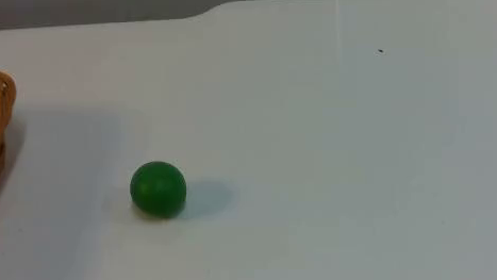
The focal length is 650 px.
Q1. In a vertically flipped version of this photo, is the ball on the right or left?
A1. left

Q2. To slide the ball away from the centre of the photo, which side of it should you push on, right or left?
A2. right

